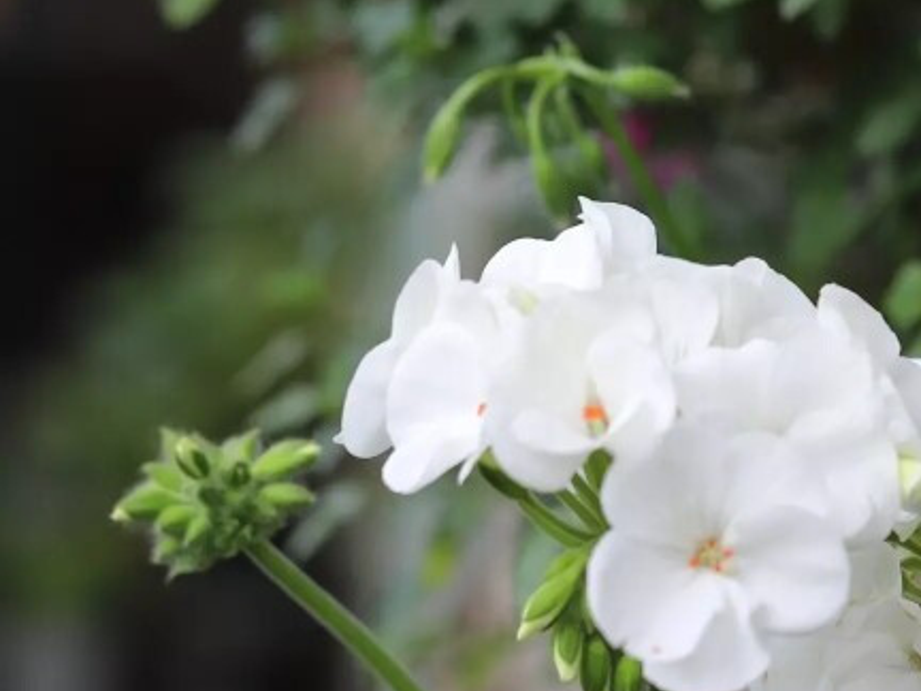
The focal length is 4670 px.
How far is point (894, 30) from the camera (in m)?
0.940
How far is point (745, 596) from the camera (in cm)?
64.6
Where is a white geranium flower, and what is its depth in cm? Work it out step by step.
Position in the image: (711, 559)
Edges: (670, 687), (753, 438)
Span in the image = sqrt((753 - 670)^2 + (687 - 438)^2) = 262 px
True span ≈ 3.6 cm
Distance from the camera = focal length * true span / span in the image = 4670 * 3.6 / 262 = 64.2 cm
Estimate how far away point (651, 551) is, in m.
0.651
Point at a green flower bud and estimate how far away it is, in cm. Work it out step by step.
Position in the image: (216, 500)
Edges: (116, 521), (318, 461)
Span in the image = sqrt((318 - 116)^2 + (521 - 461)^2) = 211 px
True span ≈ 3.3 cm
Distance from the camera = focal length * true span / span in the image = 4670 * 3.3 / 211 = 73.0 cm
